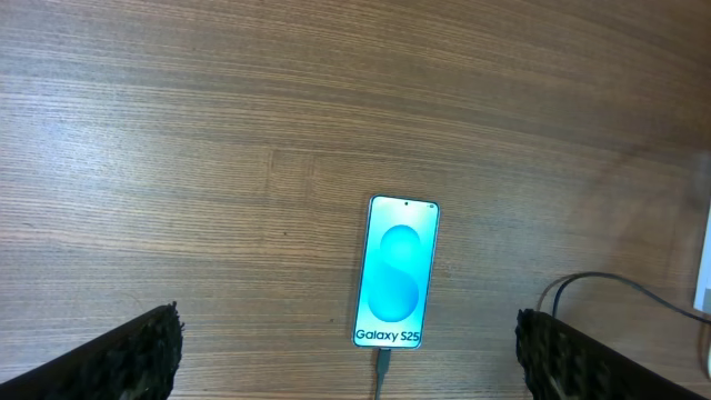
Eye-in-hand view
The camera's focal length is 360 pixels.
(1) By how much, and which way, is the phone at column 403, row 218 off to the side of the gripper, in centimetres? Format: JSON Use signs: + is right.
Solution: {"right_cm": 4.5}
